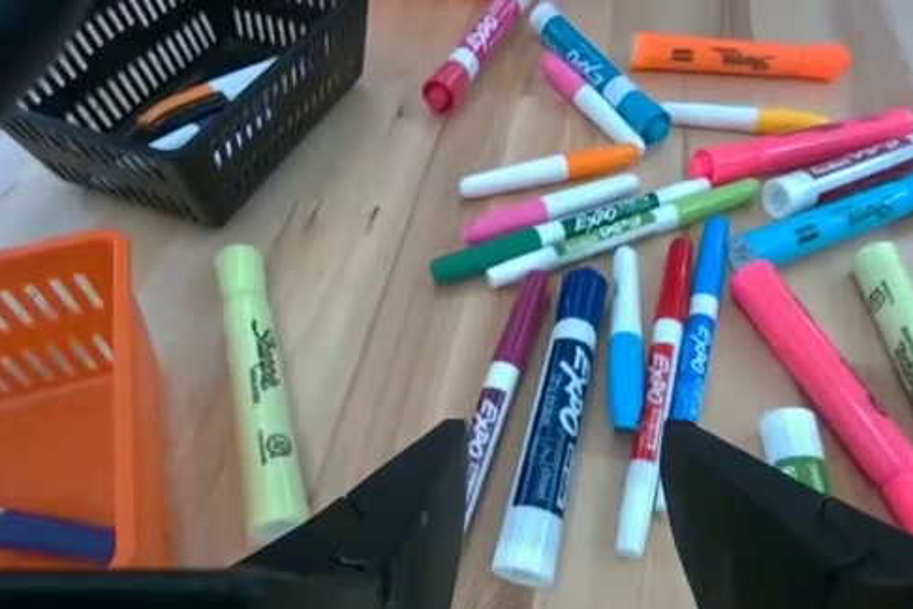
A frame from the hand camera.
[request] If a vertical line swept across the image from left to right, which would it hit last: the blue marker at pixel (532, 527) or the light-blue marker at pixel (823, 226)?
[reply] The light-blue marker
[request] If the purple marker at pixel (511, 358) were pulled directly toward the light-blue marker at pixel (823, 226), would it move to the right or left in the image?
[reply] Right
[request] The black basket at pixel (153, 46) would fall on which page of a book spread, left or right, if the image is printed as-is?
[reply] Left
